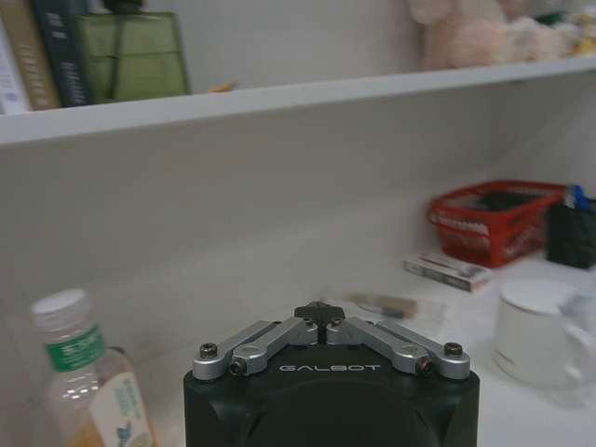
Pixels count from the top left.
Q: Depth of the spot at pixel (527, 41) from the viewer?
A: 20.1 inches
Q: What depth does the camera see the spot at pixel (426, 35) at?
A: 24.8 inches
Q: Which is closest to the camera between the spot at pixel (442, 44) and the spot at pixel (145, 382)?
A: The spot at pixel (145, 382)
Q: depth from camera for the spot at pixel (356, 58)
A: 24.7 inches
Q: Is the spot at pixel (309, 47) at less than 50 inches from the camera?
A: Yes
Q: From this vantage point, how far off is the spot at pixel (383, 14)?
A: 25.0 inches
Q: Please compute the straight-line distance between the spot at pixel (426, 35) and the spot at pixel (145, 382).
A: 27.9 inches
